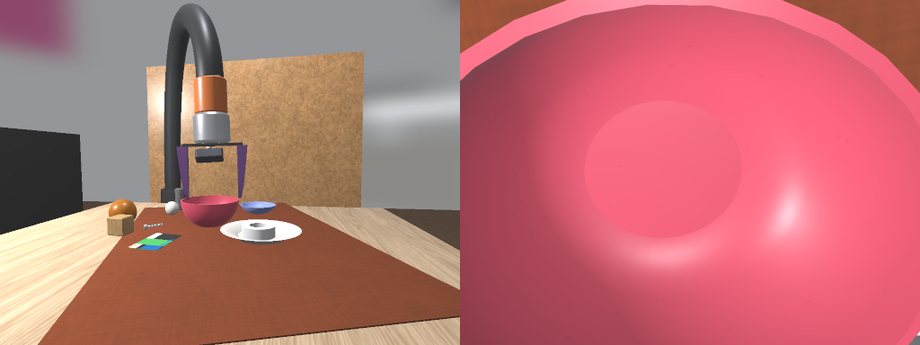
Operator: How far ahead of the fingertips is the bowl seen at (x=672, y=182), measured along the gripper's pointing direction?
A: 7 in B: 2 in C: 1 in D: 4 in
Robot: B: 2 in
